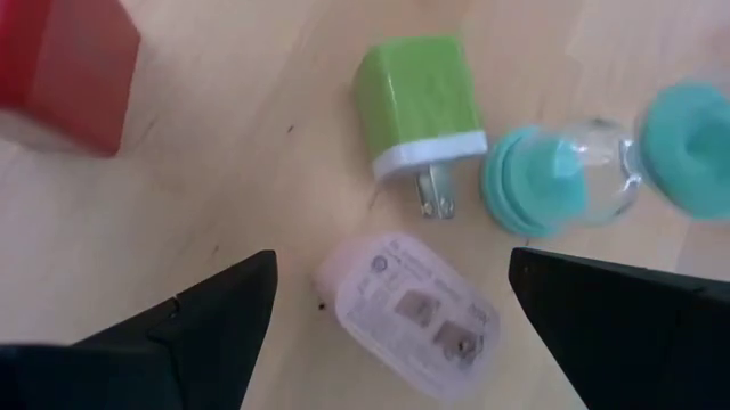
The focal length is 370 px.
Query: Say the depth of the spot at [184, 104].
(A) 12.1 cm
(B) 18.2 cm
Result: A
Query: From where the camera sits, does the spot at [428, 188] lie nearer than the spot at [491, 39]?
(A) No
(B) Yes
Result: B
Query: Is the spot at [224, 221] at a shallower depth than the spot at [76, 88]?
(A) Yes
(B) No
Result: B
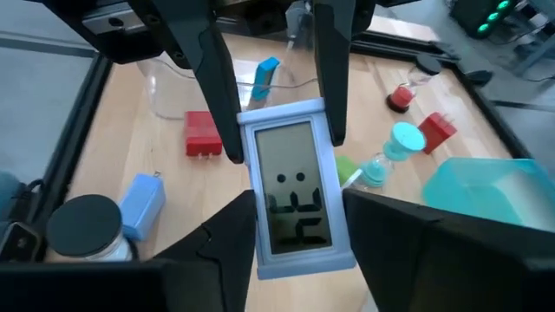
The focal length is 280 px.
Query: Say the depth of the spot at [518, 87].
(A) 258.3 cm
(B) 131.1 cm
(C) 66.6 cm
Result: A
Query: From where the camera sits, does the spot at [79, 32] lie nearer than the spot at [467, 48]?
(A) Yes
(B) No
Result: A
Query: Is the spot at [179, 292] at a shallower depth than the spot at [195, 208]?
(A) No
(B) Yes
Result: B
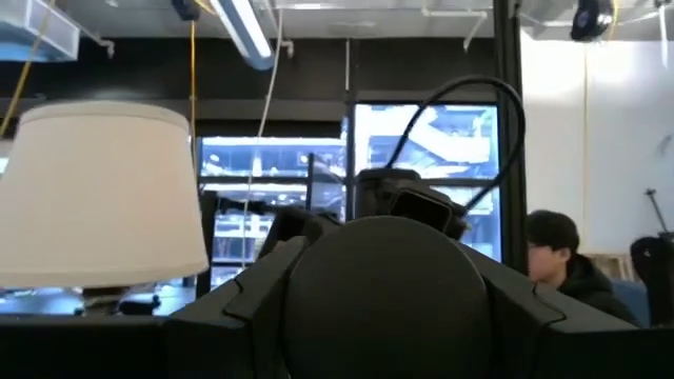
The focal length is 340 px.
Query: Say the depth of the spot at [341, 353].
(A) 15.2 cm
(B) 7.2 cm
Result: B
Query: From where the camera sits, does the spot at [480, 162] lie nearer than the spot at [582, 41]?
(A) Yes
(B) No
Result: B
